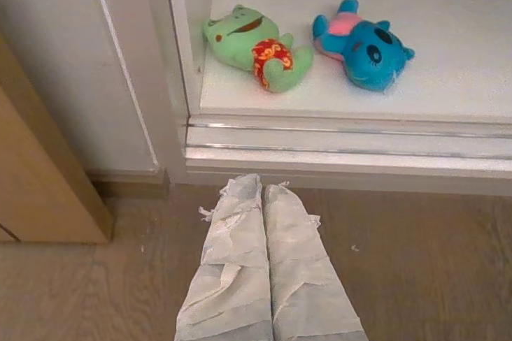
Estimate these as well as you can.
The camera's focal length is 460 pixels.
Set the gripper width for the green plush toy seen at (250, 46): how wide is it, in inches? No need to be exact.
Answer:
4
